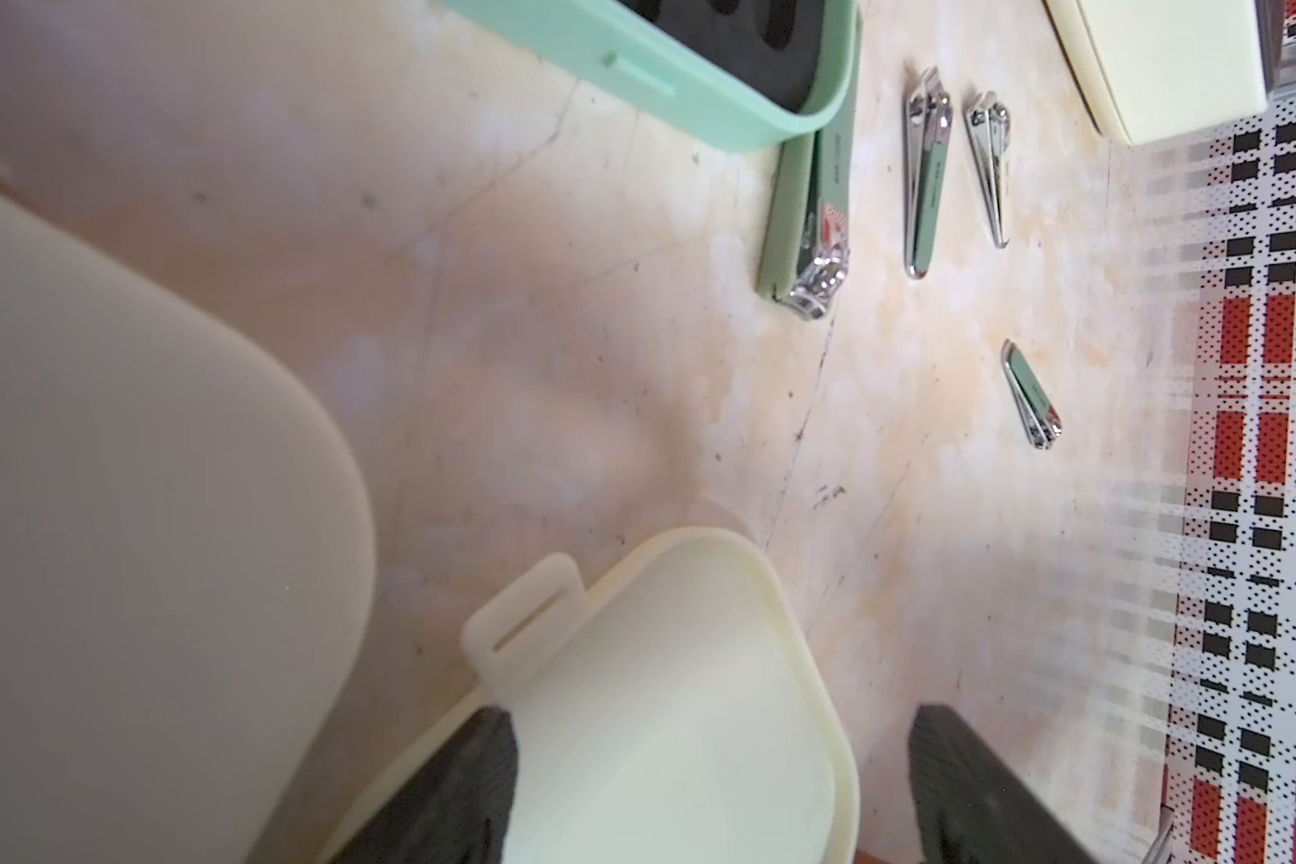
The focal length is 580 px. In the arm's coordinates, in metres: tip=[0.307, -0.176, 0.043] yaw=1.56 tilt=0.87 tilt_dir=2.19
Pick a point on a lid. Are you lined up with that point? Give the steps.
Lid: pixel (671, 731)
Spot straight below the gripper: (606, 679)
Gap right in the picture ≈ 0.017 m
Gap up in the picture ≈ -0.016 m
Picture right, in the arm's axes = (cos(yaw), sin(yaw)) = (cos(1.56), sin(1.56)) = (0.011, 1.000)
Picture up, in the arm's axes = (-sin(yaw), cos(yaw)) = (-1.000, 0.011)
Move = gap right × picture right + gap up × picture up = 0.017 × (0.011, 1.000) + (-0.016) × (-1.000, 0.011) = (0.016, 0.017) m
New position = tip + move = (0.307, -0.176) + (0.016, 0.017) = (0.323, -0.159) m
Length of the move = √(0.016² + 0.017²) = 0.023 m
Lined up (within 0.02 m)? 0.023 ≥ 0.02, so no
